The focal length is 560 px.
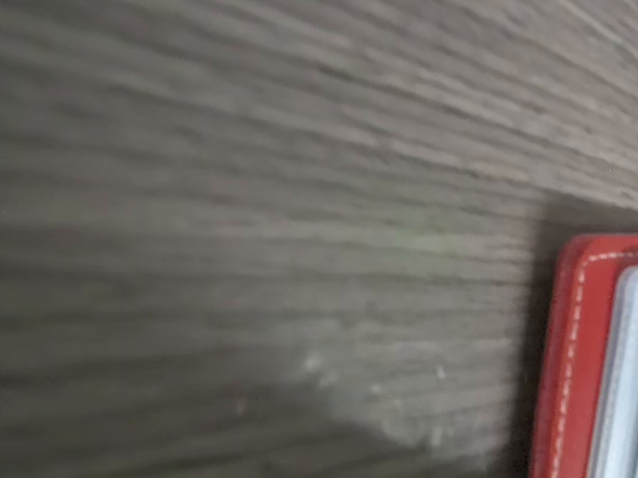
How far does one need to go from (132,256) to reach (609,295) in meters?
0.062

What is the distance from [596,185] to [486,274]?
1.02 inches

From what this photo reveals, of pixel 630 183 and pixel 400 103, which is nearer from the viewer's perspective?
pixel 400 103

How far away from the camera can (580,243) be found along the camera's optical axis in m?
0.076

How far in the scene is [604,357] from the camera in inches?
3.07

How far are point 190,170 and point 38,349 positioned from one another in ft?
0.059

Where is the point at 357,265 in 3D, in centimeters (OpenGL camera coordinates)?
(0.5, -0.3, -6.6)

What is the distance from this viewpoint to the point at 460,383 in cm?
7.7

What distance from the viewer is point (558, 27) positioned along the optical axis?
73 mm

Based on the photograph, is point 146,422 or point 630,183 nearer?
point 146,422

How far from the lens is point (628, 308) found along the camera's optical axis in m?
0.075

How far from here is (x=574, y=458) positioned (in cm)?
7.9

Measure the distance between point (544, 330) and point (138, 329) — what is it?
0.057 metres

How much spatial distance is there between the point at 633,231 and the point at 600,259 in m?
0.021

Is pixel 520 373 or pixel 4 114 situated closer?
pixel 4 114

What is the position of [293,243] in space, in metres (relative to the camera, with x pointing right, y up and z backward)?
(-0.002, -0.001, -0.062)

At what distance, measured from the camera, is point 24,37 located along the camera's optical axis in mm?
51

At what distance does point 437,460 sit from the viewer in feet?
0.255

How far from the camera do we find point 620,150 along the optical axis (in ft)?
0.276

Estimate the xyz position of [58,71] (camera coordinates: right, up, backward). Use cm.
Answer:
(-1.8, 1.2, -5.2)
